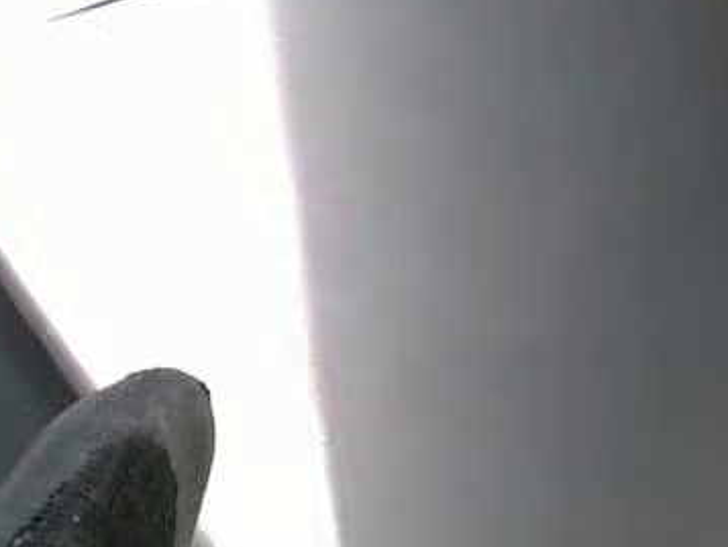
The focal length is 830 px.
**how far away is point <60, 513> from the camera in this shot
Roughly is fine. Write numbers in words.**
Seven centimetres.

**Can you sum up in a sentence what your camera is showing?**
A rounded grey tip with a dark ridged patch pokes in at the lower left, in front of a glaring white area, with a plain grey surface filling the right side.

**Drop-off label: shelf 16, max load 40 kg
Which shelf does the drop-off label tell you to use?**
The label says shelf 16.

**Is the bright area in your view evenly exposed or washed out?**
It is washed out to almost pure white.

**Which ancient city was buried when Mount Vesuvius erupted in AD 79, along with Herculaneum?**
Pompeii

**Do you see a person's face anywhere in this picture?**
No, there is no face in view.

